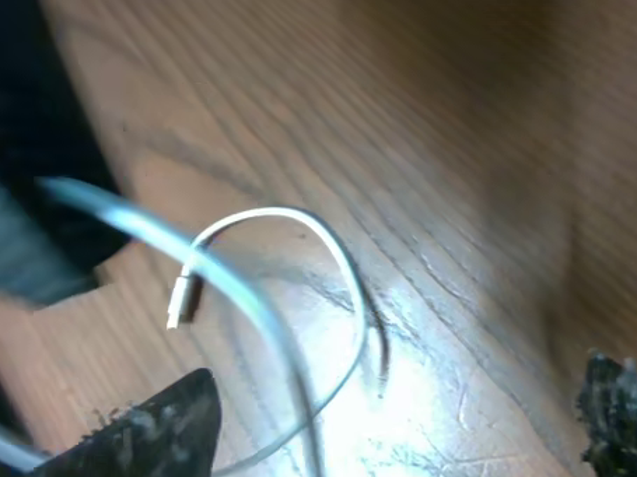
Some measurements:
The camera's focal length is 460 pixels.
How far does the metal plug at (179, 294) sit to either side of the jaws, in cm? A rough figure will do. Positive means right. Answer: -10
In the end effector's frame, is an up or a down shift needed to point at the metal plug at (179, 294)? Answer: down
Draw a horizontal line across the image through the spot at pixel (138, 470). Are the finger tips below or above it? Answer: above
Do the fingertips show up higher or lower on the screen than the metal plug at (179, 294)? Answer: lower
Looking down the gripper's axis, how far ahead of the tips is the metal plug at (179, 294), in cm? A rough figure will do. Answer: 11
